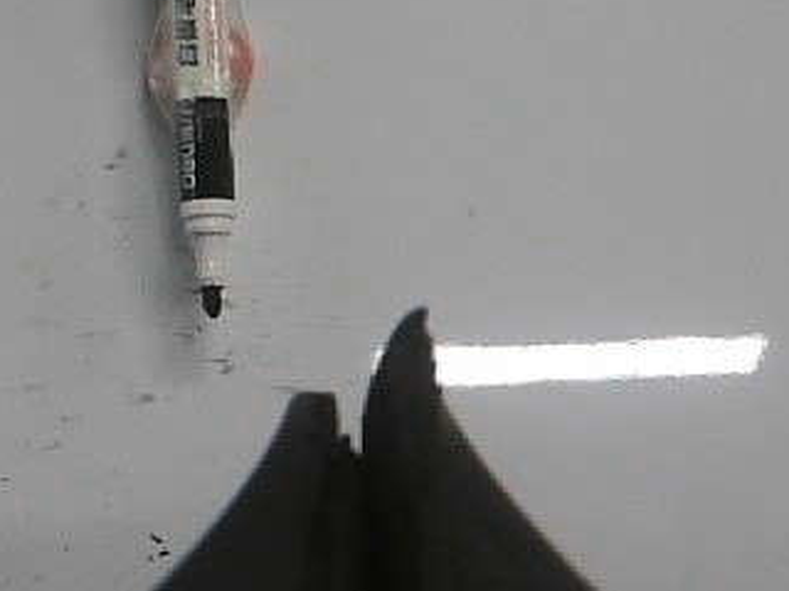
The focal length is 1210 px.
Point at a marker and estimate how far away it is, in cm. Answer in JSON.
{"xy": [200, 72], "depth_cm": 32.3}
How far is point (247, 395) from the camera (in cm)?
33.2
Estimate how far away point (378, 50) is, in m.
0.35
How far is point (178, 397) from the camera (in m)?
0.33
